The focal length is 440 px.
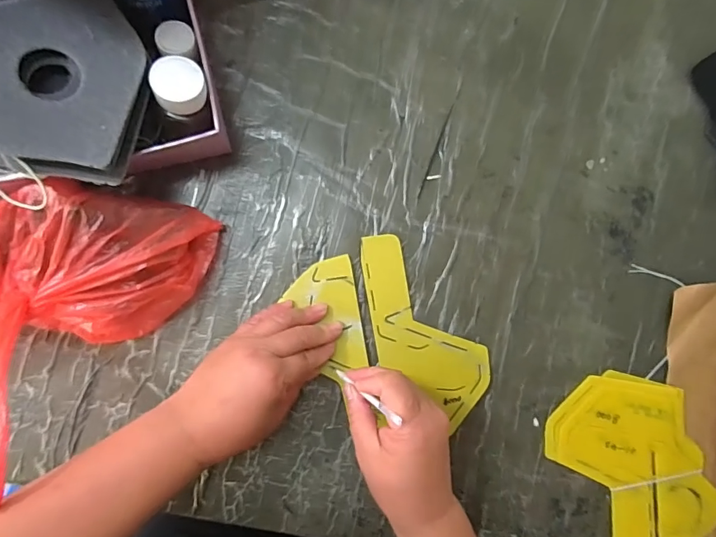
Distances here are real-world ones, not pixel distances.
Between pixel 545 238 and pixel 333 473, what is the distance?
0.30 meters

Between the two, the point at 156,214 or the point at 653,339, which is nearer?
the point at 156,214

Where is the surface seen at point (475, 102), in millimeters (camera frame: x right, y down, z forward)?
(111, -154, 417)

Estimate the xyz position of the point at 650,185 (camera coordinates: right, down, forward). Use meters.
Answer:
(0.286, -0.080, 0.426)

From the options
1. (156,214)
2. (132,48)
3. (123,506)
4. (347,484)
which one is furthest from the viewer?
(347,484)

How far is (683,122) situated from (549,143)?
0.14 m

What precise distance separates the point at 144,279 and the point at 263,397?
0.14m

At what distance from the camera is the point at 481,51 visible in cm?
41.7

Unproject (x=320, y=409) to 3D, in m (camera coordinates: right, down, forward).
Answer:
(-0.033, 0.129, 0.399)

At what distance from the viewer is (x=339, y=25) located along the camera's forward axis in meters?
0.41

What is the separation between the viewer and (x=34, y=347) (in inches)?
14.84

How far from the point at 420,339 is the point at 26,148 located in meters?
0.33

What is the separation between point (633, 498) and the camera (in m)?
0.41

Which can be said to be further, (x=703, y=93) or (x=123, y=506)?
(x=703, y=93)

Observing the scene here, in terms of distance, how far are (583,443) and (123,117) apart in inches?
18.69

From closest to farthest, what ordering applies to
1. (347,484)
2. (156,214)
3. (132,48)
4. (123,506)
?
(123,506)
(132,48)
(156,214)
(347,484)

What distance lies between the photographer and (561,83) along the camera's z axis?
42.1 centimetres

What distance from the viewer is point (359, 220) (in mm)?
407

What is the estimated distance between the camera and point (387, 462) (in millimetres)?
308

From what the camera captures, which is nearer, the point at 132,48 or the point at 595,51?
the point at 132,48

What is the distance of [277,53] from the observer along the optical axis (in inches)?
15.89

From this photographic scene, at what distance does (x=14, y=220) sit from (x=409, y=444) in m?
0.33

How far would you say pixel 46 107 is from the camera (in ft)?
0.99
